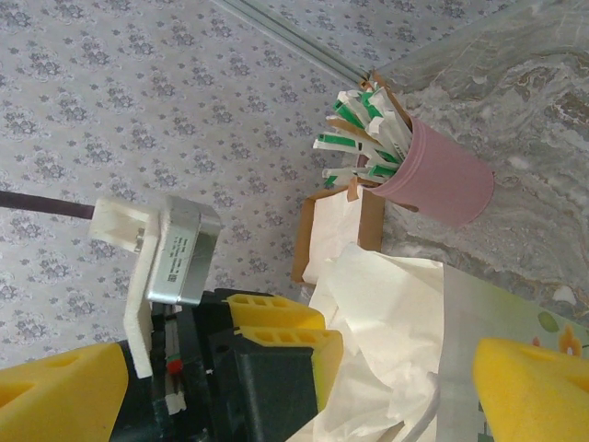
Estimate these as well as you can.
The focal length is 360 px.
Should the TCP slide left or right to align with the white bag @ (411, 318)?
Right for the white bag @ (411, 318).

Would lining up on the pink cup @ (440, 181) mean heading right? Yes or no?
Yes

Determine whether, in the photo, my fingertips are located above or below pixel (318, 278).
In the photo, the fingertips are below pixel (318, 278).

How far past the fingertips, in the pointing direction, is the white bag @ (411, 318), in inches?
About 4.8 in along the axis.

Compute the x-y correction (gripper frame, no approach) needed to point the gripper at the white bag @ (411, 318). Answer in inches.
It's 3.1 in right and 3.6 in down.

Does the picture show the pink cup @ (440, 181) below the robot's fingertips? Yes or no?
No.

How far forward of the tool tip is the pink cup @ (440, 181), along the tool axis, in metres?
Around 0.354 m forward.

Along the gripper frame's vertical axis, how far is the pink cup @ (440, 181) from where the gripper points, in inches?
The gripper should go 2.9 in down.

